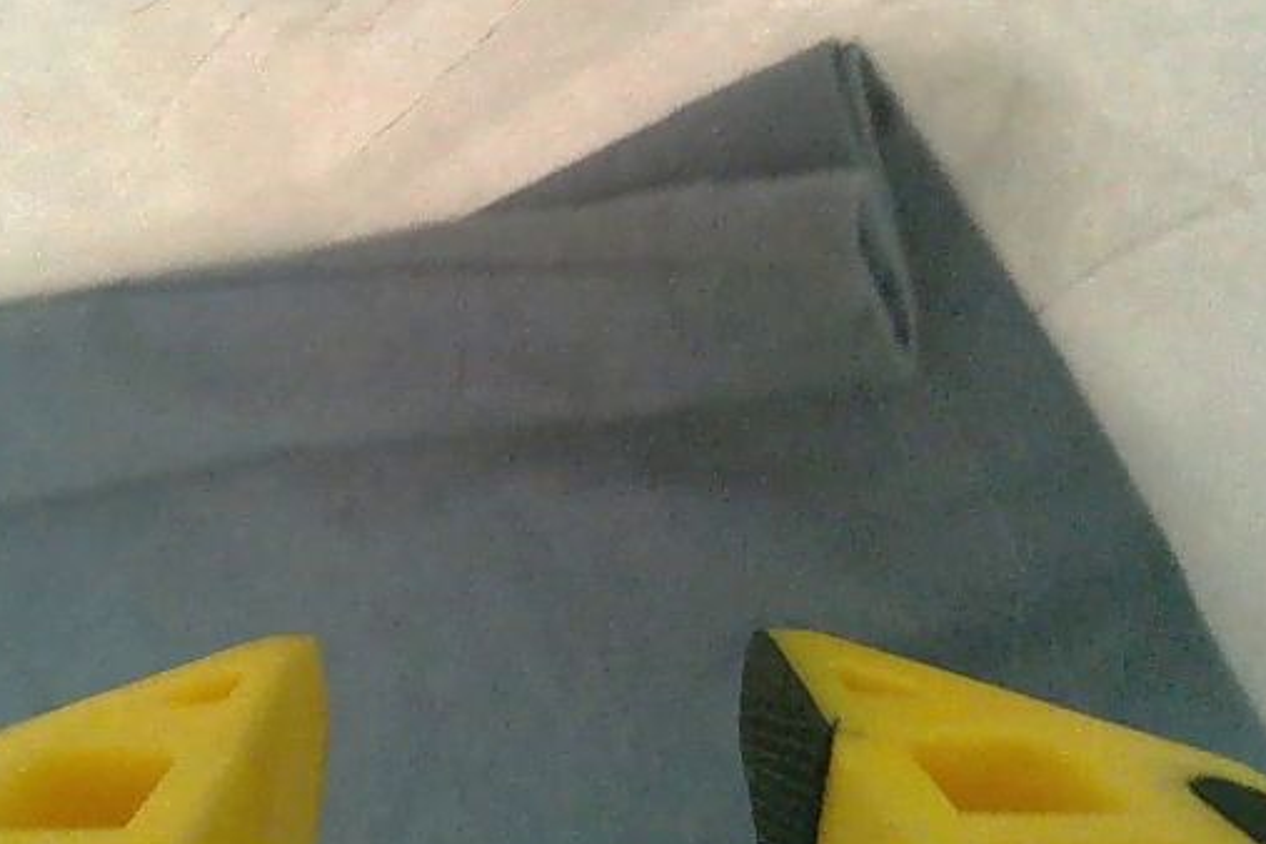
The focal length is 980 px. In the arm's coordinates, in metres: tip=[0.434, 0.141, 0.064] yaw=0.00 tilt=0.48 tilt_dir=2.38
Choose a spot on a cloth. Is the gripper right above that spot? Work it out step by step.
Cloth: pixel (525, 450)
Spot straight below the gripper: (660, 514)
Gap right in the image ≈ -0.020 m
Gap up in the image ≈ 0.007 m
Image right, in the arm's axes = (cos(yaw), sin(yaw)) = (cos(0.00), sin(0.00)) = (1.000, 0.000)
Image up, in the arm's axes = (-sin(yaw), cos(yaw)) = (0.000, 1.000)
Move = gap right × image right + gap up × image up = -0.020 × (1.000, 0.000) + 0.007 × (0.000, 1.000) = (-0.020, 0.007) m
New position = tip + move = (0.434, 0.141) + (-0.020, 0.007) = (0.414, 0.148) m
Distance to move = √((-0.020)² + 0.007²) = 0.021 m
Lined up (within 0.02 m)? 0.021 ≥ 0.02, so no
